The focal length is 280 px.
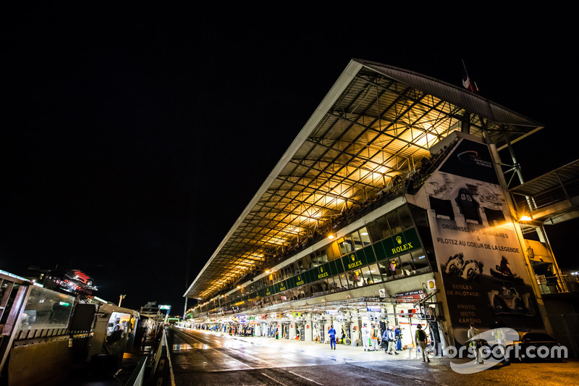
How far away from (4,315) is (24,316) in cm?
61

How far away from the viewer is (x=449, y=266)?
17562 mm

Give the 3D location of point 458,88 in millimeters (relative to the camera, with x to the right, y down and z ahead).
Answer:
(12777, -7879, 20797)

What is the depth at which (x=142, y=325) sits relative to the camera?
91.6 ft

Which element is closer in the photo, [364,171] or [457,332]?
[457,332]

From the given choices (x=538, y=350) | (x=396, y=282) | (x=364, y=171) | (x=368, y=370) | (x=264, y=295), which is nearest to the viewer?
(x=368, y=370)

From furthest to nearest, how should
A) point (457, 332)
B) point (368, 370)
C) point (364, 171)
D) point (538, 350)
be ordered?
point (364, 171)
point (457, 332)
point (538, 350)
point (368, 370)

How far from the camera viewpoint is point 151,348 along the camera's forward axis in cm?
2144

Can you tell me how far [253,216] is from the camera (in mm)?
35625

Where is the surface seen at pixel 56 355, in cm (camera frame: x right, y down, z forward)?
(-722, 501, 851)

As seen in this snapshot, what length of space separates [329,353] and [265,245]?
3157cm

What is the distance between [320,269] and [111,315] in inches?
843

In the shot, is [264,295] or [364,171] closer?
[364,171]

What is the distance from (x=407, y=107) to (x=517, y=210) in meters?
11.8

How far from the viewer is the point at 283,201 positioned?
107 feet

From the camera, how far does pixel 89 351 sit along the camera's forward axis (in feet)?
35.2

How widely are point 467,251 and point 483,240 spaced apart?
1860 millimetres

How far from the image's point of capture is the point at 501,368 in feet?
34.9

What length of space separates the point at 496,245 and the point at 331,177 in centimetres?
1457

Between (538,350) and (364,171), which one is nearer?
(538,350)

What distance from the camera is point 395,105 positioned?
69.2ft

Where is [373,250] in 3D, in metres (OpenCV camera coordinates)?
(7.06, 4.89, 23.22)

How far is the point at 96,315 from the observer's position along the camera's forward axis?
12.1 metres
